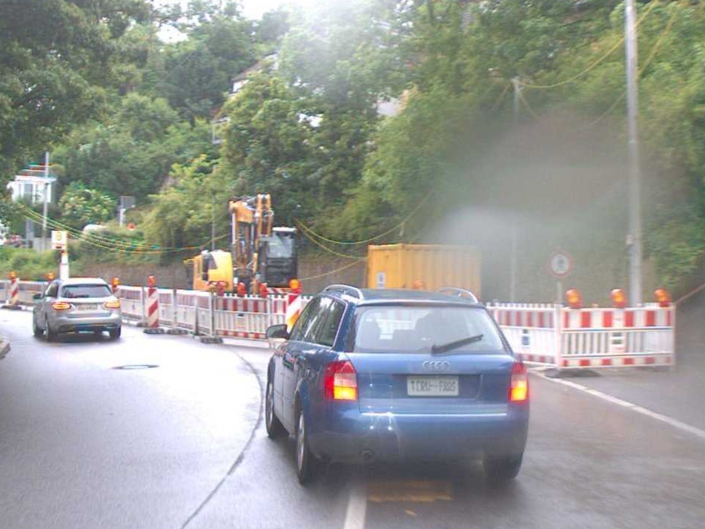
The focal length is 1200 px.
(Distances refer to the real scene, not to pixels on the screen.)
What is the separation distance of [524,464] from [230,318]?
1963 cm

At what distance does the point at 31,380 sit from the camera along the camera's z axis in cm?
1904

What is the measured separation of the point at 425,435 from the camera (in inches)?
312

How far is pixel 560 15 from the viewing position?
33835 millimetres

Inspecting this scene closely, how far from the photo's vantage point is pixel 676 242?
21248mm

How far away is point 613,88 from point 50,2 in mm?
12243

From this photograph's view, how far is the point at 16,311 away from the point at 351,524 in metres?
44.4

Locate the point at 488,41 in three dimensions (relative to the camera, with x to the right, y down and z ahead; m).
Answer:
(4.02, -6.30, 35.32)

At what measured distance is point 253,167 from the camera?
47.8 meters

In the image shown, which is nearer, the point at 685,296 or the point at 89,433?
the point at 89,433

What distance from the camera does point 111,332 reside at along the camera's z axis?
97.4ft

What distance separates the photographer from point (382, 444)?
795 centimetres

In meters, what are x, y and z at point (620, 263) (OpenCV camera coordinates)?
(5.30, -0.01, 23.46)

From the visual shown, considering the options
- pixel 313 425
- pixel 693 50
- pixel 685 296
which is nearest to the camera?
pixel 313 425

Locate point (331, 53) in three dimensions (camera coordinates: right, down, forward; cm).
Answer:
(-75, -715, 4283)

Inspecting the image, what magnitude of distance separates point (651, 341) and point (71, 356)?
37.4ft

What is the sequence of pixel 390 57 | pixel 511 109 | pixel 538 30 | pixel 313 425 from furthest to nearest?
pixel 390 57 → pixel 538 30 → pixel 511 109 → pixel 313 425

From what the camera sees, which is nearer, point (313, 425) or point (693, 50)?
point (313, 425)

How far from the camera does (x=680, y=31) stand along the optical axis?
85.3ft

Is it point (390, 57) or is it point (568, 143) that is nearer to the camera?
point (568, 143)

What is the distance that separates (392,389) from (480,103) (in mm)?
26738

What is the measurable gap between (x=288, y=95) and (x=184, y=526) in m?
40.2

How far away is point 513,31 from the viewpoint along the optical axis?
3543 centimetres
